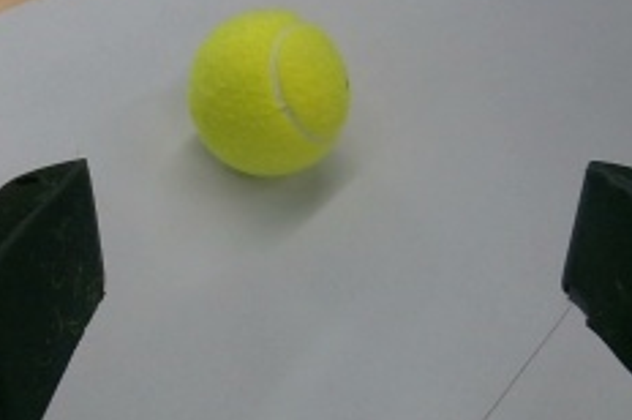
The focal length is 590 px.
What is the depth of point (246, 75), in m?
0.215
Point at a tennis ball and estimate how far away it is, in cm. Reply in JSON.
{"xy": [271, 77], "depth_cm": 21.4}
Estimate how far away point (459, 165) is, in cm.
28.1
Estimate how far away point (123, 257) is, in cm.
23.1
